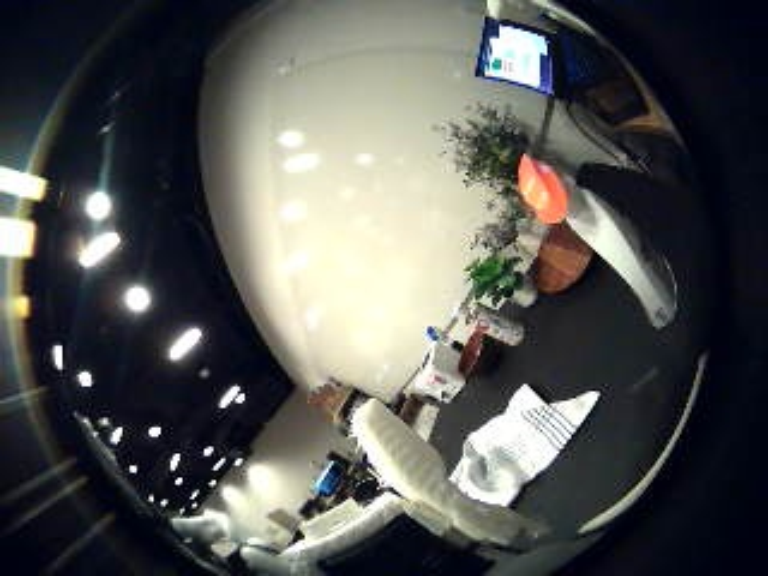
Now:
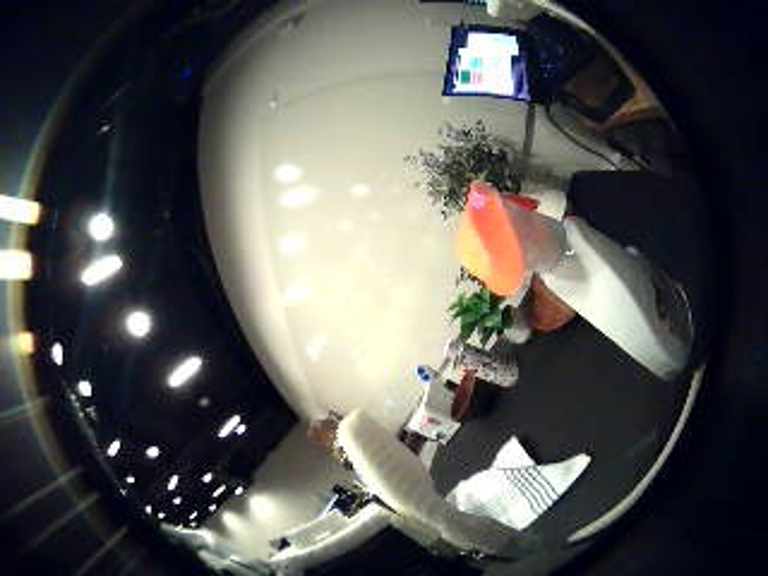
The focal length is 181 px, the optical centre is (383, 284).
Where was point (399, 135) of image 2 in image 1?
[424, 105]
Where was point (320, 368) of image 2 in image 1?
[323, 333]
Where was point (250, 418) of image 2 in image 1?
[250, 387]
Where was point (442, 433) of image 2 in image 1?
[447, 392]
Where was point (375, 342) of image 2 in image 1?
[382, 305]
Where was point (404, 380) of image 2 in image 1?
[404, 345]
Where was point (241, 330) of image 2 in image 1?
[240, 298]
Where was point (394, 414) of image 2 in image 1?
[393, 378]
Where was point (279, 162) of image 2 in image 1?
[289, 126]
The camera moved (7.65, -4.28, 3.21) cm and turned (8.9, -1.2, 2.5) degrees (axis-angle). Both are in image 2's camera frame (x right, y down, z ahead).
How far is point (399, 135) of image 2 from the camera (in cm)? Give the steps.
Same point in image 1: (424, 105)
Lens distortion: too large to triangulate
Depth ≈ 54.3 cm
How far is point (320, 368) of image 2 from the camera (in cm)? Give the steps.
Same point in image 1: (323, 333)
Lens distortion: small
Without the rotation = (323, 333) rotated by (-8.9, 1.2, -2.5) degrees = (327, 367)
Disparity in x = 327 − 320 = 7 px, too small to triangulate
Depth ≈ 167.7 cm
